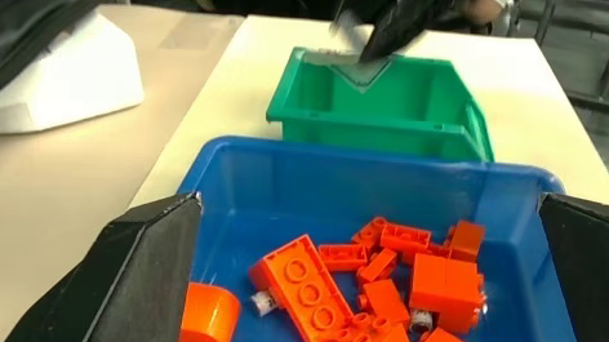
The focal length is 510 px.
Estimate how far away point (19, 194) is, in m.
0.370
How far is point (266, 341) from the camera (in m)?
0.277
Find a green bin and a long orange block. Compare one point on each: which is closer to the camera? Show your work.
Green bin: pixel (431, 130), depth ≈ 33.4 cm
Long orange block: pixel (292, 272), depth ≈ 28.2 cm
Compare the depths: 28.2 < 33.4
Closer to the camera: long orange block
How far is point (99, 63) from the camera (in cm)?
44.4
